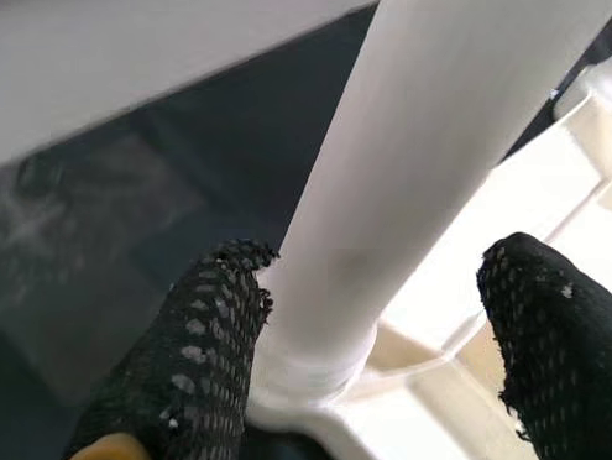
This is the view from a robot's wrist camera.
Operator: Which has the lower depth value, the spot at (x=451, y=118) or the point at (x=235, y=179)? Use a full sentence.
Robot: The spot at (x=451, y=118) and the point at (x=235, y=179) differ in depth, and the closer of them is the spot at (x=451, y=118).
Operator: What is the true 3D distance from the point at (x=552, y=228) to the spot at (x=451, y=118)? Use a full sentence.
Robot: Between the point at (x=552, y=228) and the spot at (x=451, y=118), the distance is 23.5 cm.
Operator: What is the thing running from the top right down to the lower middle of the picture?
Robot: A smooth white cylindrical tube or post
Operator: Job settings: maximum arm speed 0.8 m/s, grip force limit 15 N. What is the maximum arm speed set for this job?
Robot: The maximum arm speed is 0.8 m/s.
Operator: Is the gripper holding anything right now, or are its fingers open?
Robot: Fingers open, not clearly holding anything
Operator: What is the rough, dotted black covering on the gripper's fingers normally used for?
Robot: Improving grip
